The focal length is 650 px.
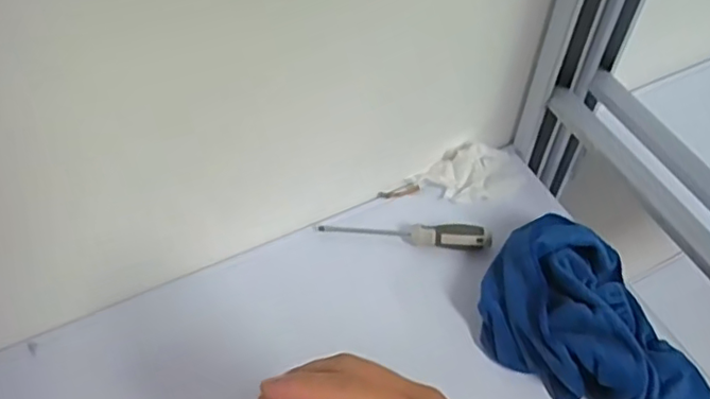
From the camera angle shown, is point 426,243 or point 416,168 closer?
point 426,243

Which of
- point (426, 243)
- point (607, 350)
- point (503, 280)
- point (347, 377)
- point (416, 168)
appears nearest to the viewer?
point (347, 377)

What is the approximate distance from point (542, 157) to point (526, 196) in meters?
0.122

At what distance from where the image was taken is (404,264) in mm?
696

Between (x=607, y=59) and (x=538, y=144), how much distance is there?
5.17 inches

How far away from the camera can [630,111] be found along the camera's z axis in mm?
717

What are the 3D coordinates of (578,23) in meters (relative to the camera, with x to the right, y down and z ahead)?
(0.232, -0.180, 0.665)

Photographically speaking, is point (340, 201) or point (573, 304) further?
point (340, 201)

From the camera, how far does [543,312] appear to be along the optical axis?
58.7cm

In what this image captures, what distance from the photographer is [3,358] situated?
0.647 meters

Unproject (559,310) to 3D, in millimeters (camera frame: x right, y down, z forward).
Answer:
(197, 107, 605)

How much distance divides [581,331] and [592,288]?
5.1 centimetres

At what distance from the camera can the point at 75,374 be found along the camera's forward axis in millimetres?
632

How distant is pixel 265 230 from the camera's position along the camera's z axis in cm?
79.9

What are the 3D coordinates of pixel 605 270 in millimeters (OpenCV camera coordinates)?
(262, 74, 656)

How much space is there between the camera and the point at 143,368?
64.0cm

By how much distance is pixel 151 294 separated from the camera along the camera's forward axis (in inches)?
27.31

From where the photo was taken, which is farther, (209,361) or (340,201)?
(340,201)

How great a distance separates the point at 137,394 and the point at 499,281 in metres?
0.360

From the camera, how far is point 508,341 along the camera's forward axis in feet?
2.004

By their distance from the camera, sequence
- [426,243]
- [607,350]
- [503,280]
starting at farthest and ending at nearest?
[426,243] > [503,280] > [607,350]

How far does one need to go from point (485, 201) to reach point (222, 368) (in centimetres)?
34.0

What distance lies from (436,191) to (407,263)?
4.30 inches
